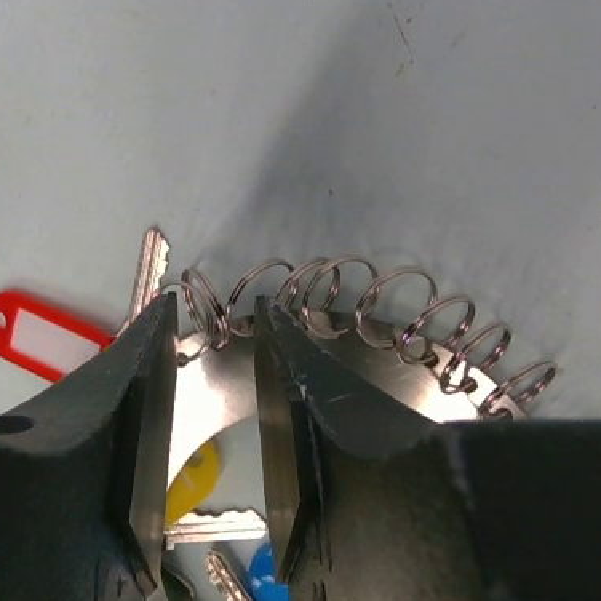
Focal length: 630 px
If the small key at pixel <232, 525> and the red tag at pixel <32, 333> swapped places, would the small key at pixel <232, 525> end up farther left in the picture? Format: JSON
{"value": "yes"}

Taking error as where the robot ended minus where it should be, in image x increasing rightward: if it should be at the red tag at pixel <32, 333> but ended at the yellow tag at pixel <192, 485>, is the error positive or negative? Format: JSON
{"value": "positive"}

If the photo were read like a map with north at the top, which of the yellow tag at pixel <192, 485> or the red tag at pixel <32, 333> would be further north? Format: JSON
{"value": "the red tag"}

